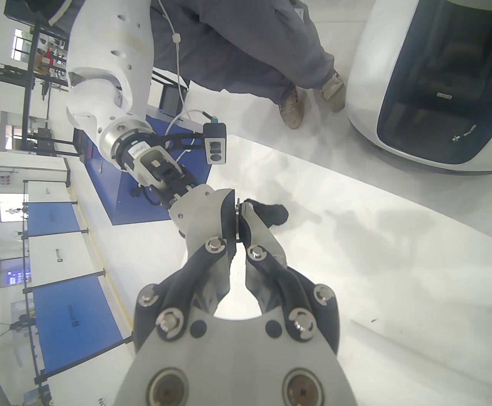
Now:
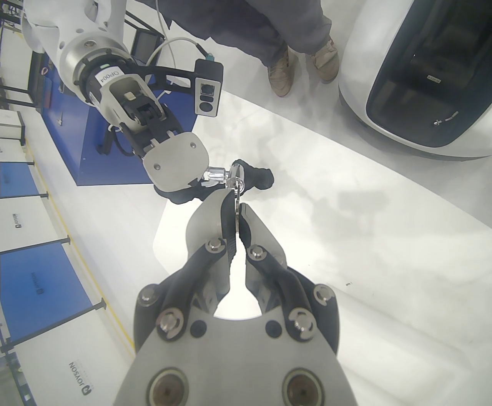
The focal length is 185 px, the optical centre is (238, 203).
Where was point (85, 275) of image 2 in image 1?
[117, 307]
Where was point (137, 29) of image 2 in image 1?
[164, 84]
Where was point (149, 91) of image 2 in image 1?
[170, 157]
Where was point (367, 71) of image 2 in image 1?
[372, 98]
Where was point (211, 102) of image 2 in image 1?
[219, 153]
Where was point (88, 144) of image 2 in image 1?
[123, 189]
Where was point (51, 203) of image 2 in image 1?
[90, 238]
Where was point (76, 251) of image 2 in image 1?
[110, 284]
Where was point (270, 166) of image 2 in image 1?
[283, 202]
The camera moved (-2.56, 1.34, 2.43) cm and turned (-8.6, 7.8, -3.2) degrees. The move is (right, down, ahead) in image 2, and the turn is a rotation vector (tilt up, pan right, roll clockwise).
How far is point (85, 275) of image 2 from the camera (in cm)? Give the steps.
Match in image 1: (117, 307)
Lens distortion: too large to triangulate
Depth ≈ 291.9 cm
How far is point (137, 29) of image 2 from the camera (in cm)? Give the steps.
Match in image 1: (164, 84)
Lens distortion: too large to triangulate
Depth ≈ 143.0 cm
